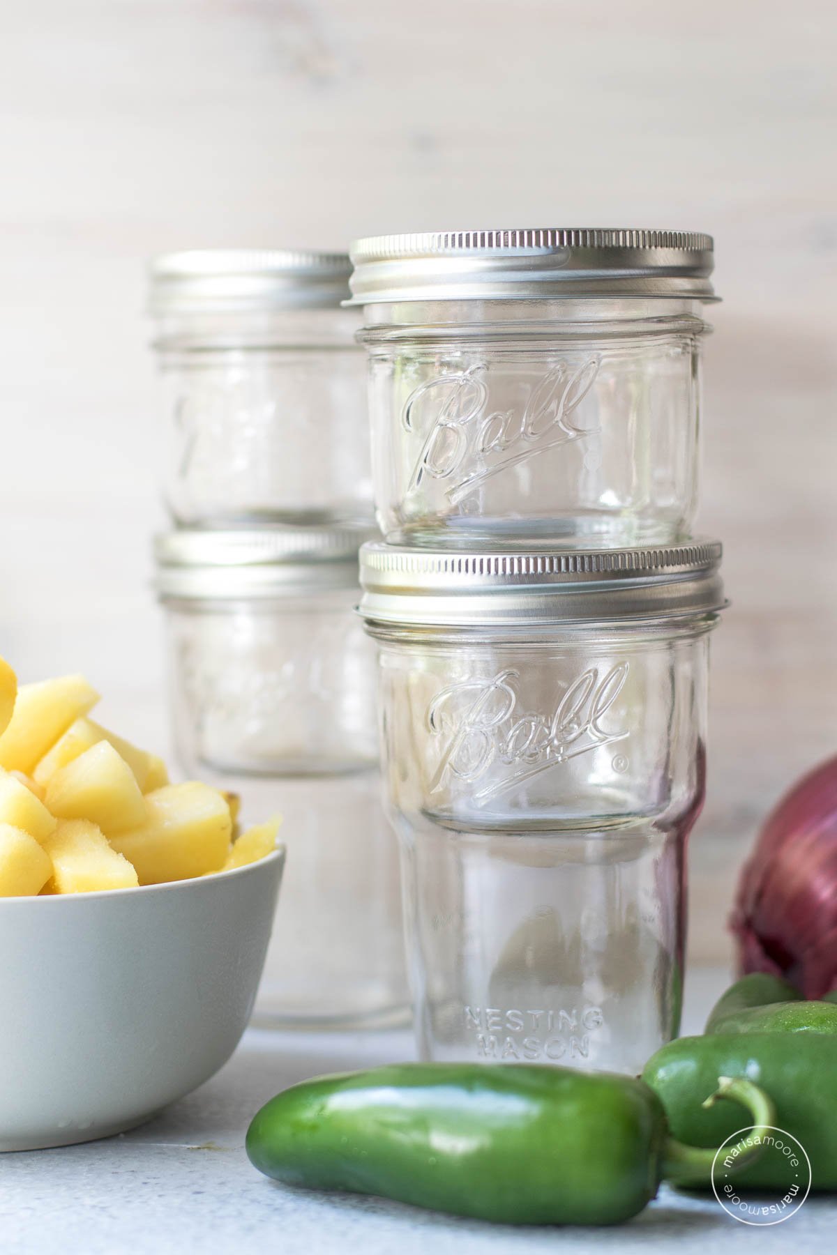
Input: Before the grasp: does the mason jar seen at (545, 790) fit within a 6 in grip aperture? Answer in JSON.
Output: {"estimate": true}
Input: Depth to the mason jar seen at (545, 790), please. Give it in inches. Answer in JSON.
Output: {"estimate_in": 24.2}
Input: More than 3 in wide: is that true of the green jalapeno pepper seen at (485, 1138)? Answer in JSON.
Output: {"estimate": false}
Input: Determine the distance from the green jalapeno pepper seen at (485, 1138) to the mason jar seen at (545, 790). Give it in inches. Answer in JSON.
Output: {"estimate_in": 4.2}
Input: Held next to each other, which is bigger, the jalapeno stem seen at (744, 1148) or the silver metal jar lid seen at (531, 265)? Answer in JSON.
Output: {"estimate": "silver metal jar lid"}
